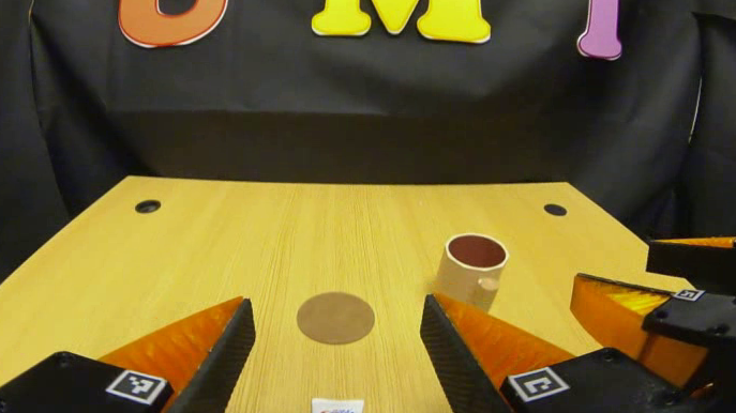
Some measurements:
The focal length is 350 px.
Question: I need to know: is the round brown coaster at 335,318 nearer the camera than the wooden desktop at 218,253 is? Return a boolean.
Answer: true

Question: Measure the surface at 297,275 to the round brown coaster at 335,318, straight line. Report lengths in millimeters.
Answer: roughly 83 millimeters

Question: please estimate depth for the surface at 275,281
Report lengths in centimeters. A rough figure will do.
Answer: roughly 37 centimeters

